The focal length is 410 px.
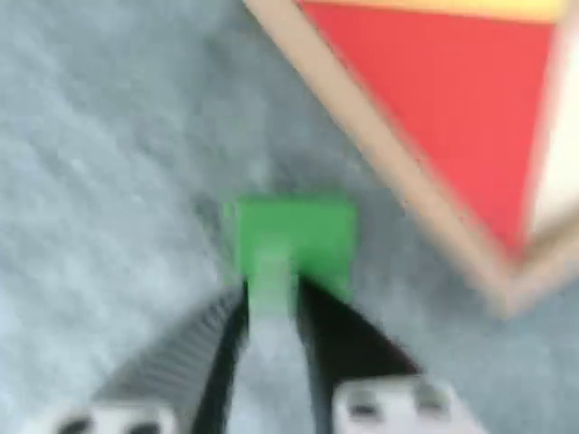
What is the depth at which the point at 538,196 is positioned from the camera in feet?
0.366

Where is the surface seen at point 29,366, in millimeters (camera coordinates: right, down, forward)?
(-94, 58, 154)

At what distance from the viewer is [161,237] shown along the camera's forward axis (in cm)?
12.7

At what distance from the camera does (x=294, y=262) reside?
4.56 inches

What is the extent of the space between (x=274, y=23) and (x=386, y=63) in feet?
0.092

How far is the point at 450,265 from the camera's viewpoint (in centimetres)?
12.6

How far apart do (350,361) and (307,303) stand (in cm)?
2.3

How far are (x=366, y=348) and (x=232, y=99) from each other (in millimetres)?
72

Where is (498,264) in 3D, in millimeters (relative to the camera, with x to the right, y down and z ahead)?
(60, 15, 115)

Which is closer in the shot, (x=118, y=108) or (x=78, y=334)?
(x=118, y=108)

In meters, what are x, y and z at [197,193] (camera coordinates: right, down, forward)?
(-0.024, -0.005, 0.120)

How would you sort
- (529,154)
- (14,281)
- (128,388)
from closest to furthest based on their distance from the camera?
(128,388) < (529,154) < (14,281)

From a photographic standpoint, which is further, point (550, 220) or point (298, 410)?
point (298, 410)

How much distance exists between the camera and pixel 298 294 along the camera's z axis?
11.4 cm

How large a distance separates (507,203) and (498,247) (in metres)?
0.013

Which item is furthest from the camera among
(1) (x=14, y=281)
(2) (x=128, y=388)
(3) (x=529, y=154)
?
(1) (x=14, y=281)

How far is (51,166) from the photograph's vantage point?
119 millimetres

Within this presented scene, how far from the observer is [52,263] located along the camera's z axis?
0.427 ft

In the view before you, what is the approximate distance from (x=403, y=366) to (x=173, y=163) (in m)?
0.080

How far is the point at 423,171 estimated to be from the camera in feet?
0.342

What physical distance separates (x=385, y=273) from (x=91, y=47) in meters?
0.105

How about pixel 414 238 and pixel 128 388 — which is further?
pixel 414 238

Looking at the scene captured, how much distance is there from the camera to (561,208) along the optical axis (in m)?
0.112
